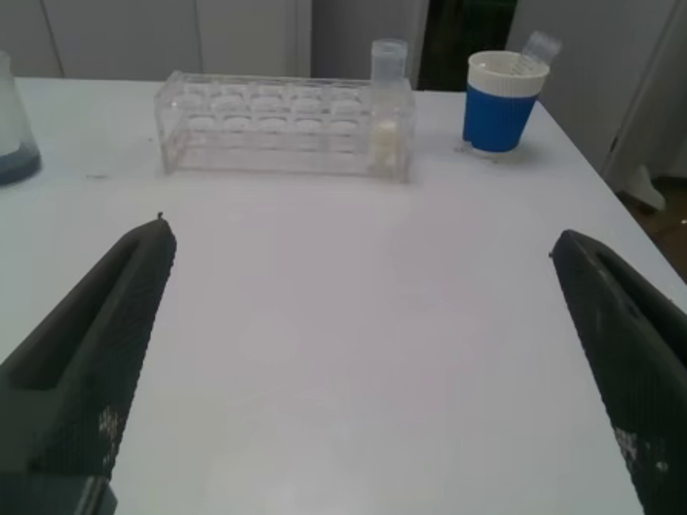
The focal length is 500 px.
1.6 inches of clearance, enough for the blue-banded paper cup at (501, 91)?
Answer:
no
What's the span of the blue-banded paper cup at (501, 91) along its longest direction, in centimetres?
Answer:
About 10.4 centimetres, I think.
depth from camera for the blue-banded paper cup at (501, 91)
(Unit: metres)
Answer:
It's about 0.473 metres away.
